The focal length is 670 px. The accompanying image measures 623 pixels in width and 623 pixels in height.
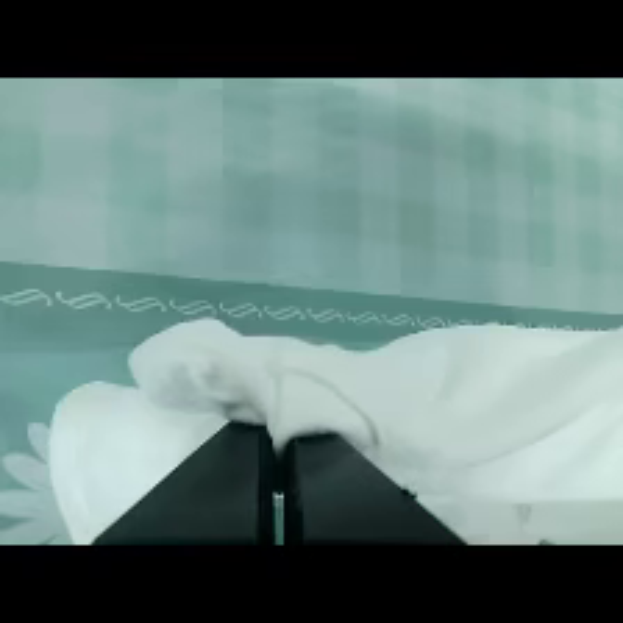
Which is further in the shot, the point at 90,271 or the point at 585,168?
the point at 585,168

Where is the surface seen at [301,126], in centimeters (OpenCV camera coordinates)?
(0.8, -14.3, 48.9)

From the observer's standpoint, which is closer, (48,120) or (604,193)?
(48,120)

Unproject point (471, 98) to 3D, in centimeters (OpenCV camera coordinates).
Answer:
(16.1, -19.9, 59.2)

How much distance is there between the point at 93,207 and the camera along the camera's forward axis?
1.306 feet

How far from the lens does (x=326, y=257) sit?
0.485m

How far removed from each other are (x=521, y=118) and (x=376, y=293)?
256 millimetres

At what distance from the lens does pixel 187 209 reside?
431 mm

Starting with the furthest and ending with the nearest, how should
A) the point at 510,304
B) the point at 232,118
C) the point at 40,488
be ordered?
the point at 510,304, the point at 232,118, the point at 40,488

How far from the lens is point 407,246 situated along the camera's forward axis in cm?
52.9

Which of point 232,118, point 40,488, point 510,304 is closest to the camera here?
point 40,488

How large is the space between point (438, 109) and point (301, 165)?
0.158 metres

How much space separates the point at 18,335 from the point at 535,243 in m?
0.457

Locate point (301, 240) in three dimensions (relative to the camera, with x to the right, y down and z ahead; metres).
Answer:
(0.008, -0.058, 0.475)

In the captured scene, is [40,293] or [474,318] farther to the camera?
[474,318]

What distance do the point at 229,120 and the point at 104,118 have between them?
8.7cm

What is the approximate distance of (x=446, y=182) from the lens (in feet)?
1.841

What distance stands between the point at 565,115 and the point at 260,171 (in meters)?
0.370

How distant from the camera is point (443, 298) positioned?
543mm

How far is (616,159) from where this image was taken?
0.701 m

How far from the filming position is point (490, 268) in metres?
0.578

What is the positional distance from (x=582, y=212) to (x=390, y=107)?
24.8 cm

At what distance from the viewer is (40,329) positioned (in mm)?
371
